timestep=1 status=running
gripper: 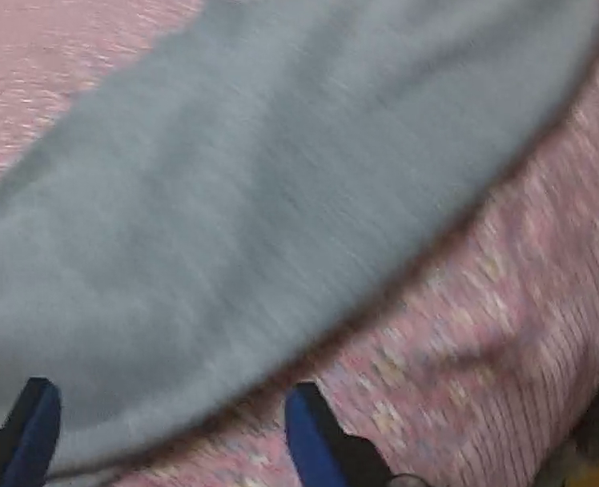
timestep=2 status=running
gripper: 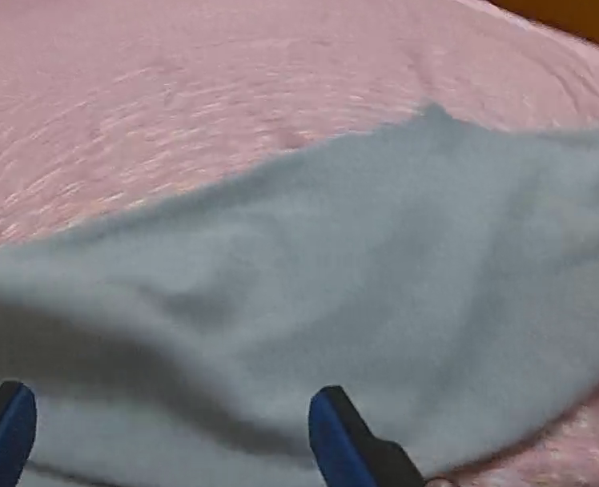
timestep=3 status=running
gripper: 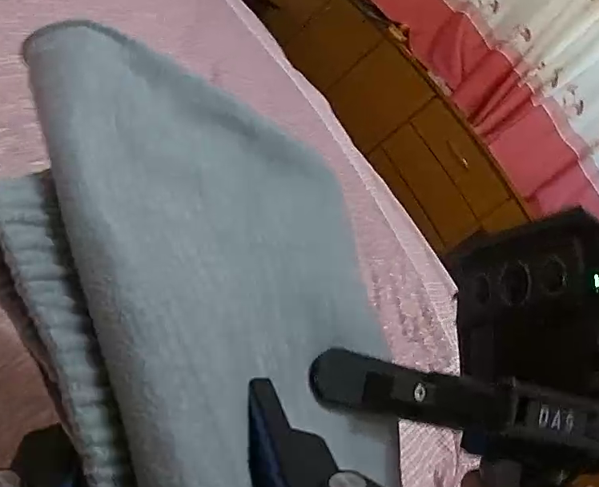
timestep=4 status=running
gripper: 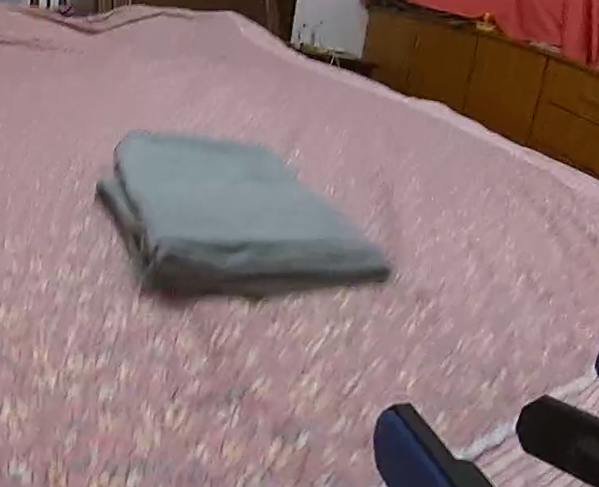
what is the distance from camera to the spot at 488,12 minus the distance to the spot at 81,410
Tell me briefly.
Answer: Looks like 190.7 cm.
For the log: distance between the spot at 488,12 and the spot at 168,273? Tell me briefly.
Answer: It's about 238.3 cm.
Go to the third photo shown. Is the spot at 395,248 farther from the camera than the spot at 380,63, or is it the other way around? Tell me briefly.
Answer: The spot at 380,63, I'd say.
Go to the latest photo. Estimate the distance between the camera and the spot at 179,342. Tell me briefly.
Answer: 24.8 cm or so.
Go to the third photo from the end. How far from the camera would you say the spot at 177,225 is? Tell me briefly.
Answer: Maybe 25.3 cm.
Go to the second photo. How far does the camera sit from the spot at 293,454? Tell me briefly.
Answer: That's 17.1 cm.
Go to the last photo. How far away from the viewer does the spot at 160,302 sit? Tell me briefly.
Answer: The spot at 160,302 sits about 27.0 cm away.
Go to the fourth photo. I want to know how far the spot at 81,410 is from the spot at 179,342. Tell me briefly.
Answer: Looks like 6.8 cm.
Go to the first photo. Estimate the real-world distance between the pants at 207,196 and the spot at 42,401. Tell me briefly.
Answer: ~12.6 cm
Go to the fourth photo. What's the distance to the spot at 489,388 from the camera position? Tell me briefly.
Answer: About 27.0 cm from the camera.
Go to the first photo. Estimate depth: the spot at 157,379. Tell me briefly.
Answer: That's 16.4 cm.
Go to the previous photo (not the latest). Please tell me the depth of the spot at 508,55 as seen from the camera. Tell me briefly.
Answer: 213.3 cm or so.
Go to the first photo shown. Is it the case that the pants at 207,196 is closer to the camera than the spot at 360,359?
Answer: no
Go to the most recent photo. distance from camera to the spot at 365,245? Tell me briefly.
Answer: It's about 33.9 cm away.
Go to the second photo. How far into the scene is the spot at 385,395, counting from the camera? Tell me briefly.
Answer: Maybe 19.5 cm.
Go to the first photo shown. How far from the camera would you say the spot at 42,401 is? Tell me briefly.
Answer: About 9.3 cm.
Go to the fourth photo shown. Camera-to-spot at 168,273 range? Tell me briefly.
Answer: That's 27.2 cm.
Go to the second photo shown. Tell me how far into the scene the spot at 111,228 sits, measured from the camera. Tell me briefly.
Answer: Close to 24.4 cm.
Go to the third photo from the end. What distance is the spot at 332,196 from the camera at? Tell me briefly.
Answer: About 28.5 cm.
